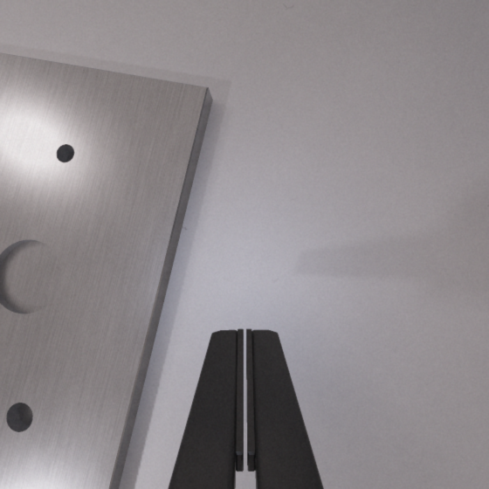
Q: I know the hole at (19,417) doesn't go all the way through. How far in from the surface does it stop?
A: Roughly 0.7 centimetres
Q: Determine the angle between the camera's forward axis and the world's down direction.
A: Roughly 9°
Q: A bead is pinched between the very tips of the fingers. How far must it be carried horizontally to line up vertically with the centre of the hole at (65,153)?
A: Roughly 9.9 centimetres
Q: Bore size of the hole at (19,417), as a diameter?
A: Roughly 1.0 centimetres
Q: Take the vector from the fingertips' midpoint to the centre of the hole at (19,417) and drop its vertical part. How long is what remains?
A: Roughly 9.0 centimetres
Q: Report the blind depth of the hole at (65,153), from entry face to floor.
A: Roughly 0.8 centimetres
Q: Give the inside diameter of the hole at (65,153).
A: Roughly 0.8 centimetres
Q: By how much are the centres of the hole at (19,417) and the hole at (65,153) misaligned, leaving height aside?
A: Roughly 10.0 centimetres
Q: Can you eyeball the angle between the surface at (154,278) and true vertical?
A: Roughly 89°
